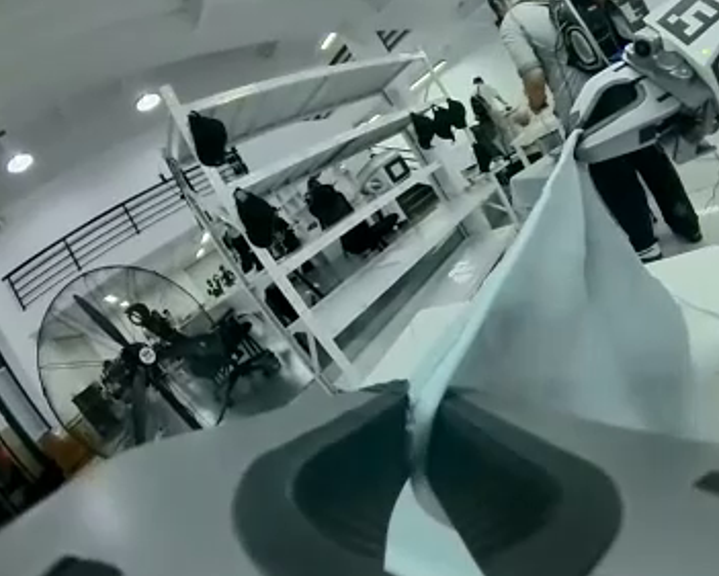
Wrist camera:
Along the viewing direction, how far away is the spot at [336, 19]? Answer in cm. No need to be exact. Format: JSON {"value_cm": 227}
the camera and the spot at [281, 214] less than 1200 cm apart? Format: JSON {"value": true}
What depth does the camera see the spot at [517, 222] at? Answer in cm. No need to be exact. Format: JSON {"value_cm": 240}
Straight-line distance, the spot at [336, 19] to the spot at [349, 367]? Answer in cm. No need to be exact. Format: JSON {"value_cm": 296}
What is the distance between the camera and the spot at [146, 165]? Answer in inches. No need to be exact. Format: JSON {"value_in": 231}
